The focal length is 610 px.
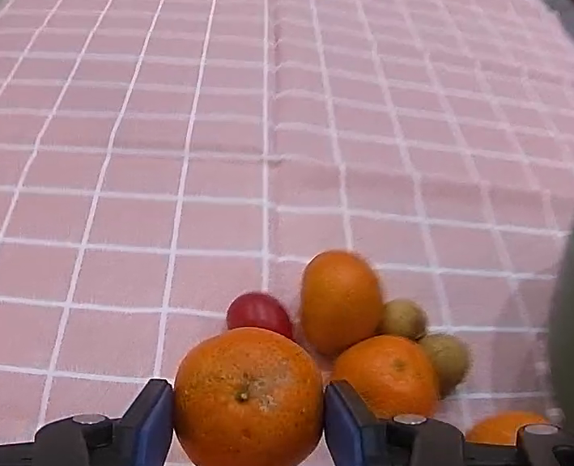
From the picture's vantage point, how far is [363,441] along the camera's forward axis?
107mm

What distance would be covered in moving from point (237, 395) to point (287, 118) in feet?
0.936

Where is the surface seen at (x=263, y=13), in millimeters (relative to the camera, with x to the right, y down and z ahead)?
(-19, -193, 507)

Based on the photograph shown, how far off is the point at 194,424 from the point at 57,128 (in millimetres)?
281

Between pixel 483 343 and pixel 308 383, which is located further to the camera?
pixel 483 343

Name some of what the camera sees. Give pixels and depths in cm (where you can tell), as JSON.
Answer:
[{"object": "pink cloth", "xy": [252, 76], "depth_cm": 42.8}, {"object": "red tomato", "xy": [258, 315]}]

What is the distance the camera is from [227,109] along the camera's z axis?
1.298ft

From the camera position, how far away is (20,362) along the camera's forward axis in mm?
244

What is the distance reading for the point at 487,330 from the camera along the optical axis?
0.296 meters

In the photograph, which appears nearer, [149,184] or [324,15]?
[149,184]

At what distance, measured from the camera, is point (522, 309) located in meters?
0.309

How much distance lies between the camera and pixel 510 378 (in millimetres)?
276

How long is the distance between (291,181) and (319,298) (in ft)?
0.383

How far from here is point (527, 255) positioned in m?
0.340

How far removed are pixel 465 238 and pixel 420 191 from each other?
0.042 metres

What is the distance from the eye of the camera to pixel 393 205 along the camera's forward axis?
352 mm

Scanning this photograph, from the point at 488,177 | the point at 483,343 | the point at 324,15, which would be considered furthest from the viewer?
the point at 324,15

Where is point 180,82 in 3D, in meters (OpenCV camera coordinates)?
(-0.075, -0.106, 0.413)
